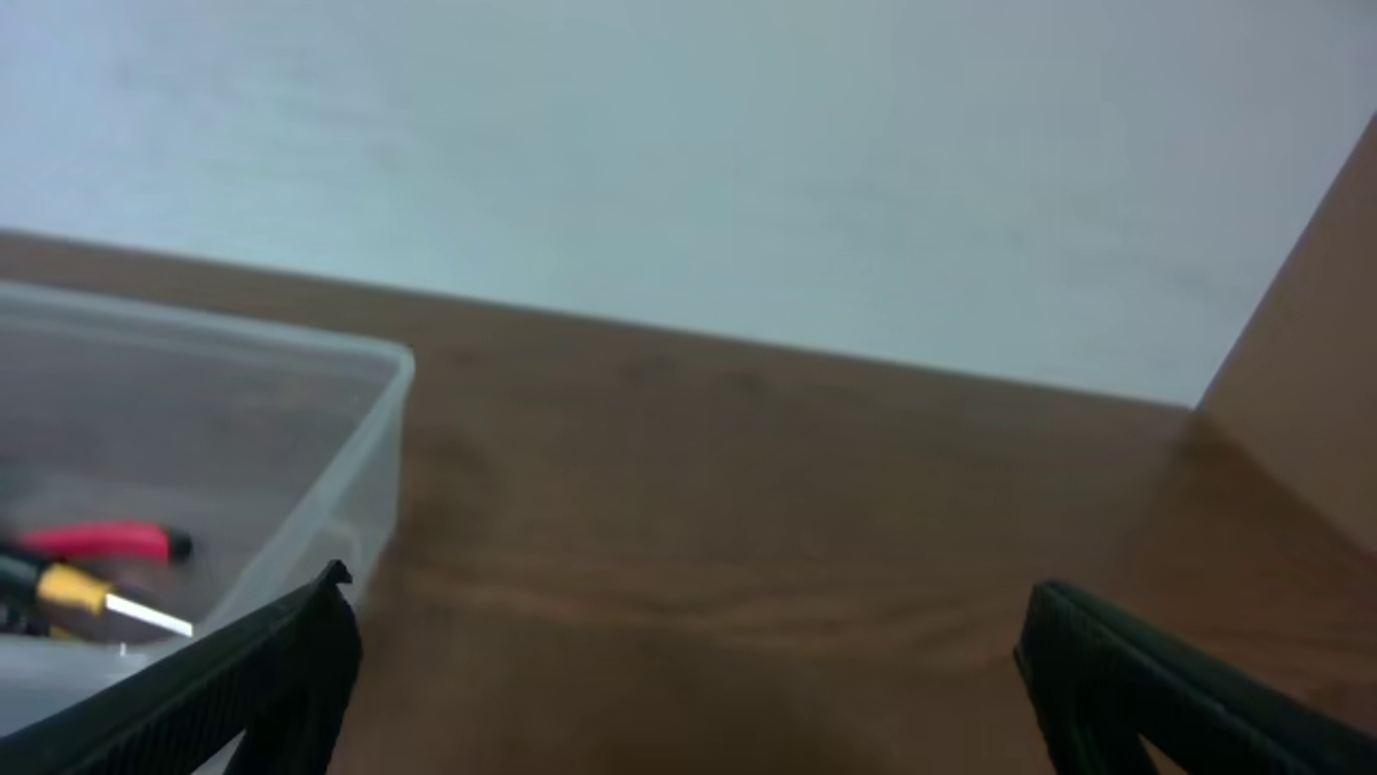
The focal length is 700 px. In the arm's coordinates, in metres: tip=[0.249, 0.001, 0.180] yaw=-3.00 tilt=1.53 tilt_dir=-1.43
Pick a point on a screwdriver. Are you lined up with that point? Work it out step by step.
Screwdriver: at (39, 580)
Spot straight below the gripper: below the picture
Error right in the picture ≈ -0.237 m
Error up in the picture ≈ 0.138 m
Picture right, in the arm's axes = (cos(yaw), sin(yaw)) = (cos(-3.00), sin(-3.00)) = (-0.990, -0.141)
Picture up, in the arm's axes = (-sin(yaw), cos(yaw)) = (0.141, -0.990)
Move = error right · picture right + error up · picture up = -0.237 · (-0.990, -0.141) + 0.138 · (0.141, -0.990) = (0.254, -0.103) m
New position = tip + move = (0.249, 0.001) + (0.254, -0.103) = (0.503, -0.102) m
Length of the move = √(0.254² + (-0.103)²) = 0.274 m
Lined up (within 0.02 m)? 0.274 ≥ 0.02, so no
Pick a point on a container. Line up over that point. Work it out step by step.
Container: at (207, 423)
Spot straight below the gripper: below the picture
Error right in the picture ≈ -0.223 m
Error up in the picture ≈ 0.228 m
Picture right, in the arm's axes = (cos(yaw), sin(yaw)) = (cos(-3.00), sin(-3.00)) = (-0.990, -0.141)
Picture up, in the arm's axes = (-sin(yaw), cos(yaw)) = (0.141, -0.990)
Move = error right · picture right + error up · picture up = -0.223 · (-0.990, -0.141) + 0.228 · (0.141, -0.990) = (0.253, -0.194) m
New position = tip + move = (0.249, 0.001) + (0.253, -0.194) = (0.502, -0.193) m
Length of the move = √(0.253² + (-0.194)²) = 0.319 m
Lined up already (within 0.02 m)? 0.319 ≥ 0.02, so no
